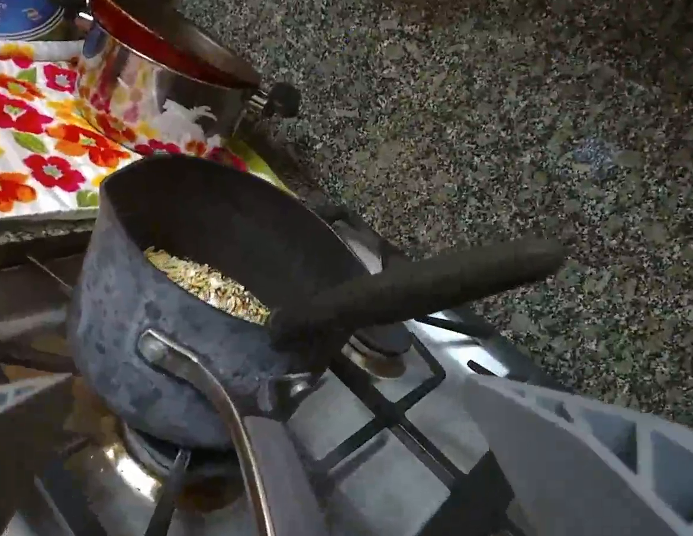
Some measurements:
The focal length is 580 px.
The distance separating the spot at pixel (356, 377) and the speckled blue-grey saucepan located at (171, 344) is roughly 22.3 centimetres.
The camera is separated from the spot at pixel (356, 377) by 44.3 centimetres.
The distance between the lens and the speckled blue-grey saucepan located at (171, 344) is 24.2 centimetres.
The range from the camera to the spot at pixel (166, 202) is 34.6 centimetres.
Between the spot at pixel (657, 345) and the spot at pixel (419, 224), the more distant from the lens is the spot at pixel (419, 224).
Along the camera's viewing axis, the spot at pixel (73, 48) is 66.4 centimetres out.
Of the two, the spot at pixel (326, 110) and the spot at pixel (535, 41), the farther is the spot at pixel (326, 110).
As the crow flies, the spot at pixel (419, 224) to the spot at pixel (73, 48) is 48.7 centimetres.
